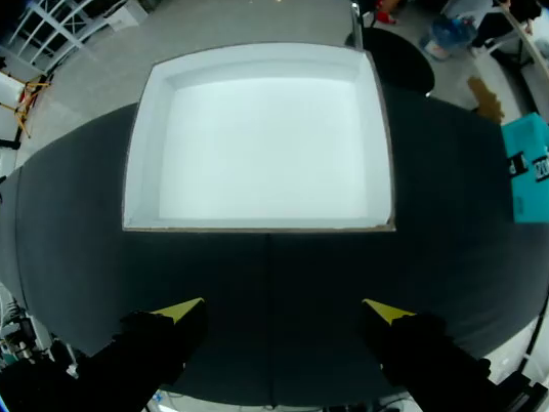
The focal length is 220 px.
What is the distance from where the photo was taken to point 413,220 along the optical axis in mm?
337

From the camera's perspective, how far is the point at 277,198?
35.3cm

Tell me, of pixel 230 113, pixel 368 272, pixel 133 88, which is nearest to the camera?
pixel 368 272

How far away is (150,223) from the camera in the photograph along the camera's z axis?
281 mm

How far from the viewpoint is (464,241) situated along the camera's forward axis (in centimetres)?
32.5

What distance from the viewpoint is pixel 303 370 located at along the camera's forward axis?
32.7 cm

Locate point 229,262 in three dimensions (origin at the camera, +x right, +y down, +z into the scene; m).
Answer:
(-0.075, 0.094, 0.349)

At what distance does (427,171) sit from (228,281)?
42.5 cm

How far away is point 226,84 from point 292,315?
450 mm

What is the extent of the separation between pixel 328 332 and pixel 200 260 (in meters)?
0.26

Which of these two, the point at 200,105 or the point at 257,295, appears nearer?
the point at 257,295

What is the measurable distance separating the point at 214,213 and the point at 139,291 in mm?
236

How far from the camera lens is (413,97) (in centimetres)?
35.6

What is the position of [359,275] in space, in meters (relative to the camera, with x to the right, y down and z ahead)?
(0.144, 0.117, 0.336)

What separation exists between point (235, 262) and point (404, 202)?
317 mm

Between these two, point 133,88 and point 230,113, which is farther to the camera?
point 133,88

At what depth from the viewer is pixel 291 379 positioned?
32.6 cm

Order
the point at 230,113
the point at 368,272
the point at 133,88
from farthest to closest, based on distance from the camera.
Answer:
the point at 133,88
the point at 230,113
the point at 368,272

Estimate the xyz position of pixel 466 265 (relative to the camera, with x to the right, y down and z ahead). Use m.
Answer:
(0.419, 0.122, 0.320)

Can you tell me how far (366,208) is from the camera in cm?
34.1

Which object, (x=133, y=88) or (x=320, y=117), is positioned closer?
(x=320, y=117)

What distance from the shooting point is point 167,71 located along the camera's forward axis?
0.32 metres

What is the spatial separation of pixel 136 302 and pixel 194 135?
1.175 feet
